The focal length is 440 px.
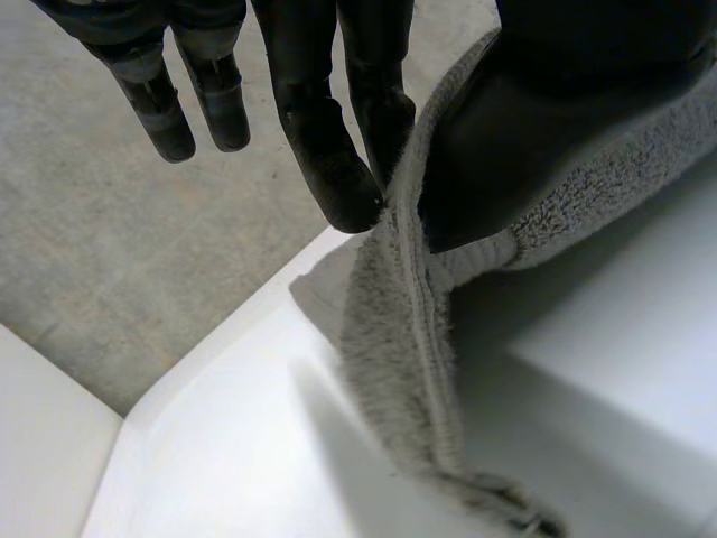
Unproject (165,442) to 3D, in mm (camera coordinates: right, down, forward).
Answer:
(-161, 141, 363)

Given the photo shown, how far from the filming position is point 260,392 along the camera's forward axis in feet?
1.103

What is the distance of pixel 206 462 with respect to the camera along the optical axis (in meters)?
0.307

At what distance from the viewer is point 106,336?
1.803ft

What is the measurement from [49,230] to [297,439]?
1.413 feet

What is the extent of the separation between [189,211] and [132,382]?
235 millimetres

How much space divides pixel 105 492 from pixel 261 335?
19.7 cm

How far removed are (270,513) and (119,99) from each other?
492mm

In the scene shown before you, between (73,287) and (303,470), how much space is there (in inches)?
16.95

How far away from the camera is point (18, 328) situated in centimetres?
51.5

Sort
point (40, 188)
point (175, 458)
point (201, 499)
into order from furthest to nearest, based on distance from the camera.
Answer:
point (40, 188), point (175, 458), point (201, 499)

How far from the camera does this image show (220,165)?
56.2 cm

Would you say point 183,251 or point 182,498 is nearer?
point 182,498

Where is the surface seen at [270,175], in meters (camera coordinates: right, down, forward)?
(-0.118, -0.129, 0.584)

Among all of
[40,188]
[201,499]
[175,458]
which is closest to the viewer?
[201,499]

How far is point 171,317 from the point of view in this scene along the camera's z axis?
0.572 metres

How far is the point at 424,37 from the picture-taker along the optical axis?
0.622 metres

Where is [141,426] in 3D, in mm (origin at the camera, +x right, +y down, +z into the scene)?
(-227, 160, 455)

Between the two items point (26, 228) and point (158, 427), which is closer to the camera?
point (158, 427)

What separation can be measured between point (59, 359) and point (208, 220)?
248 mm

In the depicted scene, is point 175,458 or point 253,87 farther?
point 253,87

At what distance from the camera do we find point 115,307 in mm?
548

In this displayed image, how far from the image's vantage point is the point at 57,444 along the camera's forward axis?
0.426m
